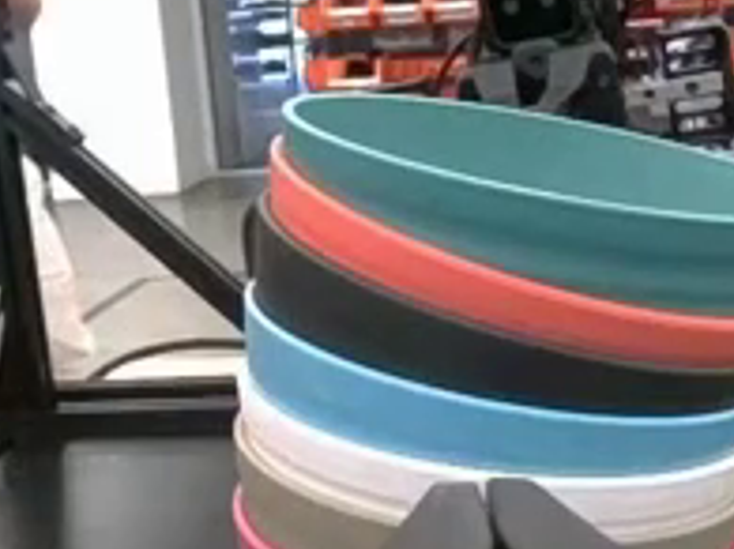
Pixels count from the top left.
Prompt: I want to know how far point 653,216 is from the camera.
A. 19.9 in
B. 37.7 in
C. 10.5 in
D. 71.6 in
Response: C. 10.5 in

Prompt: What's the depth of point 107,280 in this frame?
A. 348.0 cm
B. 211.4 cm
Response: A. 348.0 cm

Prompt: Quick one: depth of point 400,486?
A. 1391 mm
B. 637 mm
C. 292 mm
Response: C. 292 mm

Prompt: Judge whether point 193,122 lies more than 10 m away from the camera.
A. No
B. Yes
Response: A. No

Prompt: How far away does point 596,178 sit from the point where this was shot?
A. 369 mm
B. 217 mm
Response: A. 369 mm

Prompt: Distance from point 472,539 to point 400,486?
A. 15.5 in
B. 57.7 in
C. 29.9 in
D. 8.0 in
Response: D. 8.0 in

